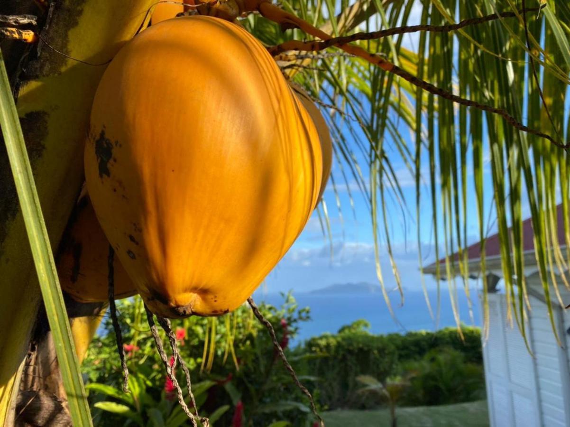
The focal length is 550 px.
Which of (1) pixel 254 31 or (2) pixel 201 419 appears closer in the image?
(2) pixel 201 419

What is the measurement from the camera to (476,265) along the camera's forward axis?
4965mm

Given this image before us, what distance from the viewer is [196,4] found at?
1.58 ft

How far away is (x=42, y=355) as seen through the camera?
0.51 m

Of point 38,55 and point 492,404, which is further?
point 492,404

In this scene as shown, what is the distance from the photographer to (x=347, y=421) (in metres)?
8.13

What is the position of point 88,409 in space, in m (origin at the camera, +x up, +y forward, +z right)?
(-0.08, 0.22, -0.08)

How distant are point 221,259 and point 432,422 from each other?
28.3 feet

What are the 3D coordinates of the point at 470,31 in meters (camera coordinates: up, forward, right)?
(0.26, 0.79, 0.27)

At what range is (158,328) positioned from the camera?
319cm

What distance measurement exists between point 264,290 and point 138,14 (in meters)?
1.08

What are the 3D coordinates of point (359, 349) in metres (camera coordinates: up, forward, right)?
(-2.36, 9.50, 1.29)

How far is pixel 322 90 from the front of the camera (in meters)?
1.40

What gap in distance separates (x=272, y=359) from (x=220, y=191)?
10.1 feet

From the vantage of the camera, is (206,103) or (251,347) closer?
(206,103)

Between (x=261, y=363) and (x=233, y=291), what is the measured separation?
3050 mm

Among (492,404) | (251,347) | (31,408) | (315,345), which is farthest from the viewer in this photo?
(315,345)

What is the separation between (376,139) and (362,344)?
29.5 ft

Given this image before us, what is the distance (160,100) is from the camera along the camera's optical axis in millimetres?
338

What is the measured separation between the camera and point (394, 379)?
9.08m

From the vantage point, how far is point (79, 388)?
0.68 ft

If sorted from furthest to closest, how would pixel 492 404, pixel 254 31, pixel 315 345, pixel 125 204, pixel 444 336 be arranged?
pixel 444 336 → pixel 315 345 → pixel 492 404 → pixel 254 31 → pixel 125 204

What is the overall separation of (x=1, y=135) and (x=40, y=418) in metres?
0.27
